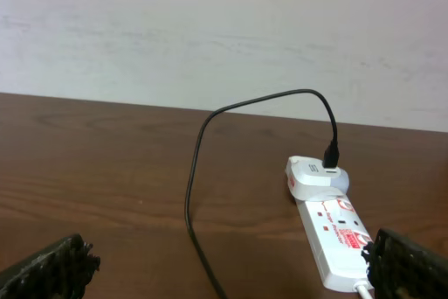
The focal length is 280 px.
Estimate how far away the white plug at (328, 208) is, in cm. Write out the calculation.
True size ~ 15.3 cm
Edges: (310, 158), (356, 285)
Size in pixels = sqrt((356 - 310)**2 + (285 - 158)**2) = 135 px
Distance = focal length * true size / size in pixels = 280 * 15.3 / 135 = 31.7 cm
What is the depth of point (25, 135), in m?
0.474
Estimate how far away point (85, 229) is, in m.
0.311
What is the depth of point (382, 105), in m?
0.620
